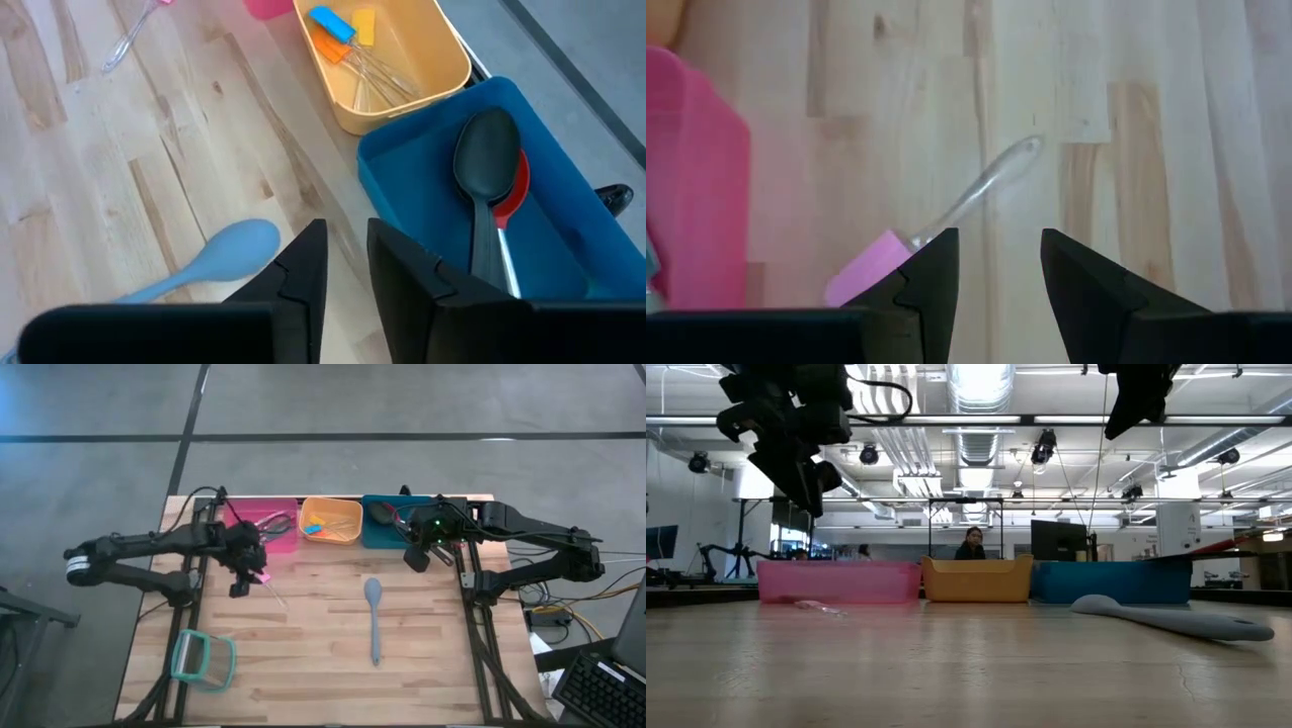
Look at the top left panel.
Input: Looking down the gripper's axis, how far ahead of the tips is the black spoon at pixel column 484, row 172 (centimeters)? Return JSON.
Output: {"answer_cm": 22.4}
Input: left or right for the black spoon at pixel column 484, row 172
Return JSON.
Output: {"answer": "right"}
